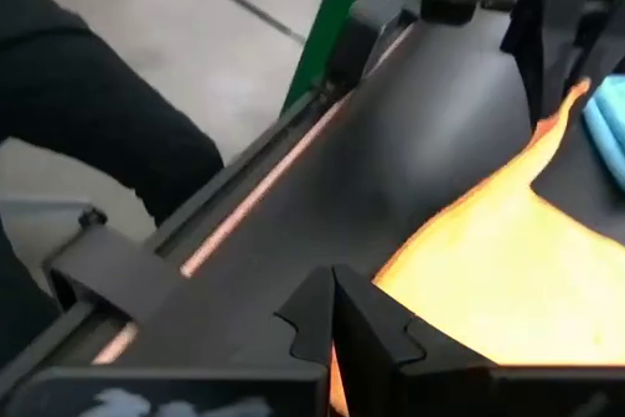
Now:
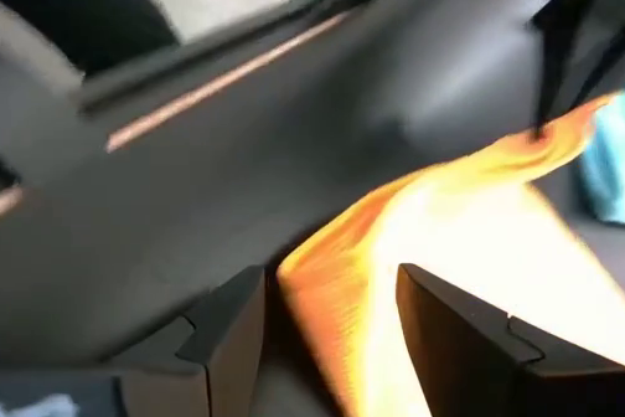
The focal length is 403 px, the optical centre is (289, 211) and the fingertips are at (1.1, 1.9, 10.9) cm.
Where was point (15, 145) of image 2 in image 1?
[122, 294]
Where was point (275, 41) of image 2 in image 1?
[292, 142]
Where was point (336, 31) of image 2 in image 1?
[340, 116]
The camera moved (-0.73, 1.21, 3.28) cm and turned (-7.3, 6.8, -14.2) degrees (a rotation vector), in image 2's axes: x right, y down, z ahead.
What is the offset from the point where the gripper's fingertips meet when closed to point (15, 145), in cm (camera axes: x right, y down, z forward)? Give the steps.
Match in image 1: (122, 294)
Lens distortion: small
Without the rotation = (122, 294) rotated by (7.3, -6.8, 14.2) degrees = (56, 194)
Disparity in y = 194 - 145 = 49 px
Pixels from centre = 194 - 211 = -17 px
Depth = (focal length * move down - pixels from centre * move ahead) / disparity = (403 * 1.21 - (-17) * 3.28) / 49 = (487.63 - (-55.76)) / 49 = 543.39 / 49 = 11.1 cm
Right of the camera ~ -7.7 cm
Down from the camera ~ -1.8 cm
From the fingertips = (right, down, depth) - fingertips = (-7.7, -1.8, 11.1) - (1.1, 1.9, 10.9) = (-8.8, -3.7, 0.2) cm
Between the fingers? no
